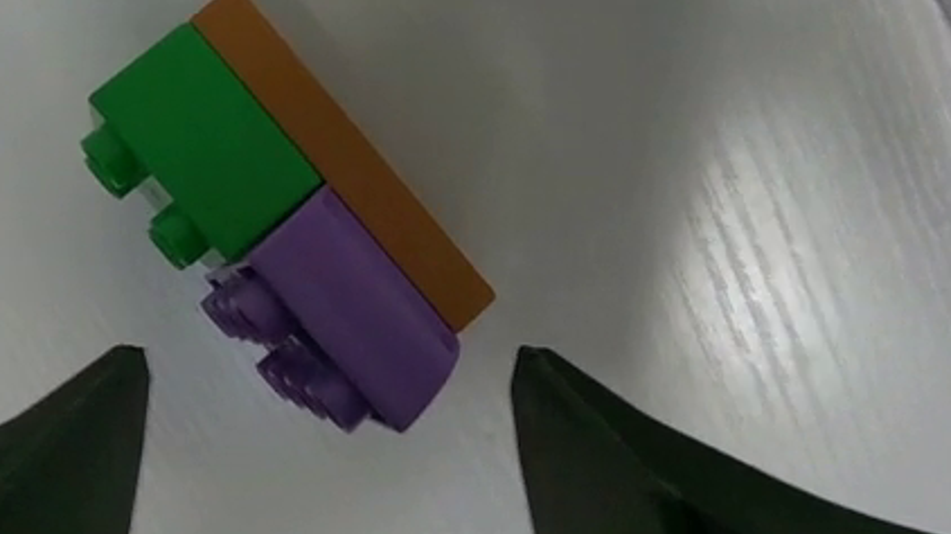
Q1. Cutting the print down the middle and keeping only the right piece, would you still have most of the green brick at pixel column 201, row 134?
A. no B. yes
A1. A.

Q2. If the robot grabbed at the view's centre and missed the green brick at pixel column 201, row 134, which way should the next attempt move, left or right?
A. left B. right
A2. A.

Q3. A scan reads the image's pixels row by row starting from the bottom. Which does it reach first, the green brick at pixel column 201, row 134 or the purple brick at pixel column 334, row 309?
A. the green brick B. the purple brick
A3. B.

